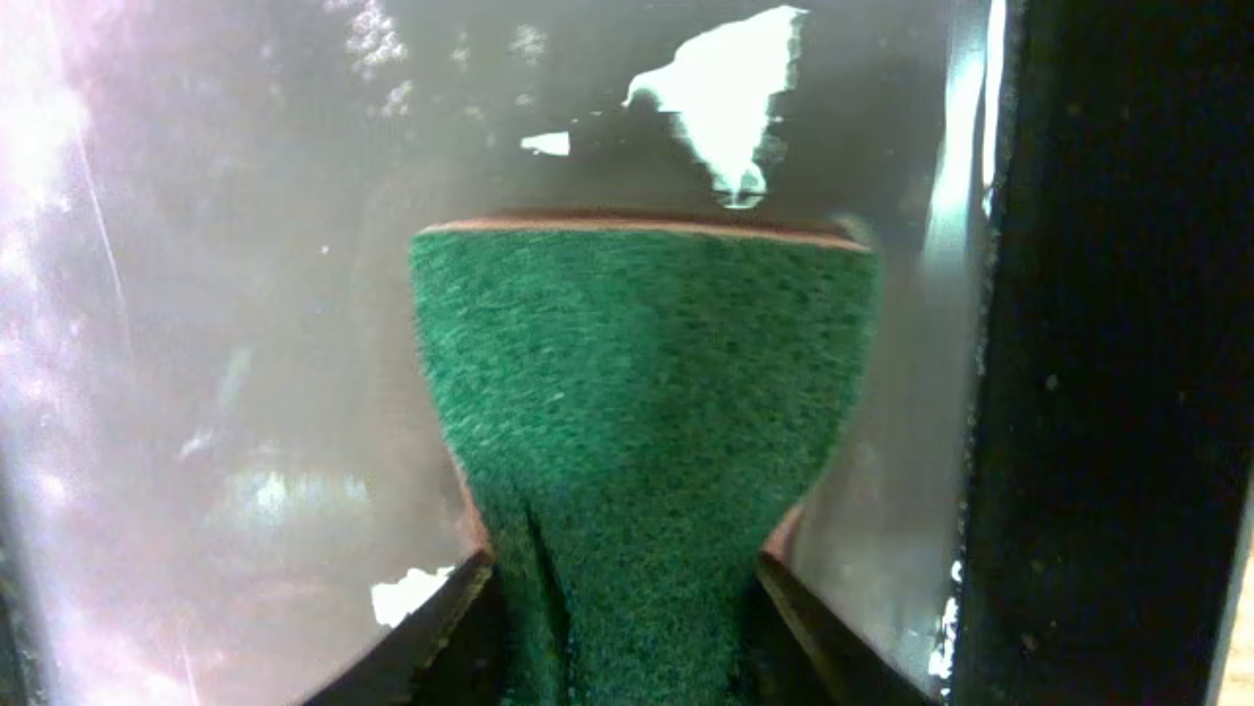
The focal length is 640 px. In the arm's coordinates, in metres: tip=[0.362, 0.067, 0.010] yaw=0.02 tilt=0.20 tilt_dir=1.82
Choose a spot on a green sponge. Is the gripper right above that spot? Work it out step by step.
Green sponge: at (641, 350)
Going straight down, the gripper lands at: (620, 584)
Gap right in the picture ≈ 0.003 m
Gap up in the picture ≈ 0.037 m
Picture right, in the arm's axes = (cos(yaw), sin(yaw)) = (cos(0.02), sin(0.02)) = (1.000, 0.020)
Picture up, in the arm's axes = (-sin(yaw), cos(yaw)) = (-0.020, 1.000)
Move = gap right × picture right + gap up × picture up = 0.003 × (1.000, 0.020) + 0.037 × (-0.020, 1.000) = (0.002, 0.037) m
New position = tip + move = (0.362, 0.067) + (0.002, 0.037) = (0.364, 0.104) m
Distance to move = √(0.002² + 0.037²) = 0.037 m
Lined up (within 0.02 m)? 0.037 ≥ 0.02, so no
